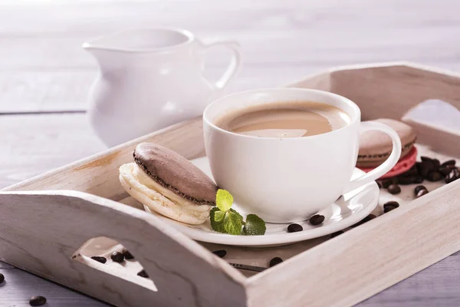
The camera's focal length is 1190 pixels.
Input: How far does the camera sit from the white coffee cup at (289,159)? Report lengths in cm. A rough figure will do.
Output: I'd estimate 67 cm.
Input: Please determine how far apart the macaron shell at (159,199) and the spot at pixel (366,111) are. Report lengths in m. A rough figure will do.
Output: It comes to 0.26 m.
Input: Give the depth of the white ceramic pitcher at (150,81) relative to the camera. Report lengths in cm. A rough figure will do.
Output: It's roughly 83 cm from the lens.
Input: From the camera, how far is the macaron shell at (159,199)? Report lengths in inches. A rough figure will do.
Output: I'd estimate 27 in.
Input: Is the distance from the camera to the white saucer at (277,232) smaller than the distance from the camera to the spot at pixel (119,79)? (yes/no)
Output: Yes
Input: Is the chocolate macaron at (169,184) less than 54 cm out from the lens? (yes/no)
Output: No
